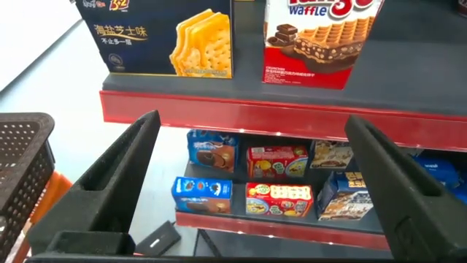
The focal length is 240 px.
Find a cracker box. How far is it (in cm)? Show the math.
Location: (168, 36)
Edge pixels: (94, 39), (232, 39)
Apparent span = 232 − 94 = 138 px
Real span ≈ 16.0 cm
Depth = focal length × real span ÷ apparent span = 240 × 16.0 ÷ 138 = 27.8 cm
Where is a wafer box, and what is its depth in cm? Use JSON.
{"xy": [321, 36], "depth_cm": 23.4}
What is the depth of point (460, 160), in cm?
53.7
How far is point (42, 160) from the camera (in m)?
0.34
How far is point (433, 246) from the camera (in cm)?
6.6
